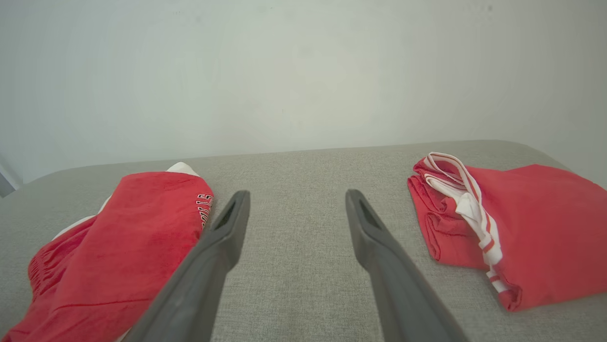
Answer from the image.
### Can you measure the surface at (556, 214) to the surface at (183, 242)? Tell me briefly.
approx 34.7 cm

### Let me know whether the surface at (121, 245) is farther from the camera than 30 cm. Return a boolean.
False

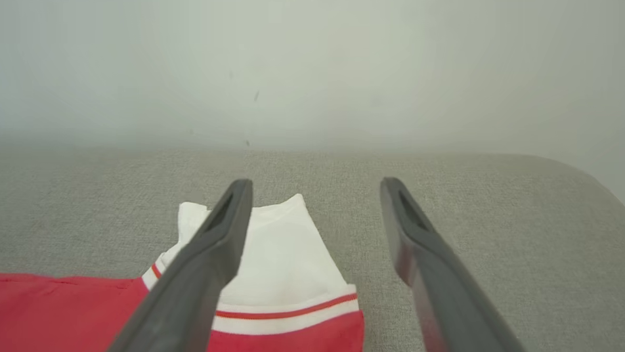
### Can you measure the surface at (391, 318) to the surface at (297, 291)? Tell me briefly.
approx 6.7 cm

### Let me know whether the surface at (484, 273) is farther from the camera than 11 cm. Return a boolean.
True

